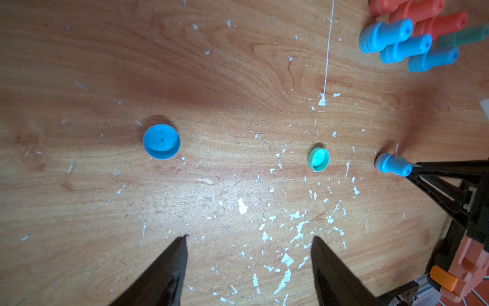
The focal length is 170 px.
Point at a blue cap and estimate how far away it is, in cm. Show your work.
Position in the image: (162, 137)
Edge pixels: (161, 124), (161, 159)
Size in pixels = 159 − 124 = 35 px
Physical size ≈ 2.7 cm
Depth = focal length × physical size ÷ size in pixels = 170 × 2.7 ÷ 35 = 13.1 cm
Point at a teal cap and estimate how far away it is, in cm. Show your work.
Position in the image: (318, 160)
Edge pixels: (314, 171), (322, 148)
Size in pixels = √((322 − 314)² + (171 − 148)²) = 24 px
Physical size ≈ 2.7 cm
Depth = focal length × physical size ÷ size in pixels = 170 × 2.7 ÷ 24 = 19.1 cm
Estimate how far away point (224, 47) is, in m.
0.141
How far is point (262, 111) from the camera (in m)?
0.167
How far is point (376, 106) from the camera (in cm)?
22.4
